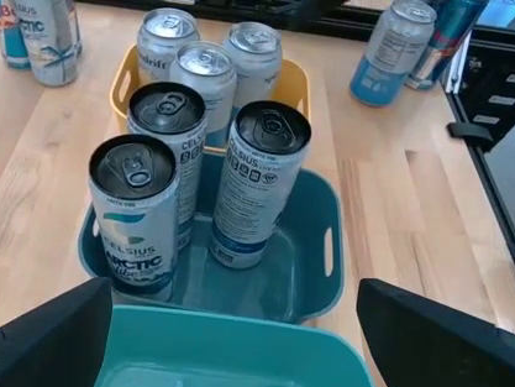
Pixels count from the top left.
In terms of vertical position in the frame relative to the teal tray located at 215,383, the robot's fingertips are further up.
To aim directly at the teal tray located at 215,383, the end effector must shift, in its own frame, down.
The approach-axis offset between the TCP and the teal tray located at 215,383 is 16.6 centimetres.
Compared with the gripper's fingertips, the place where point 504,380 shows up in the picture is lower.
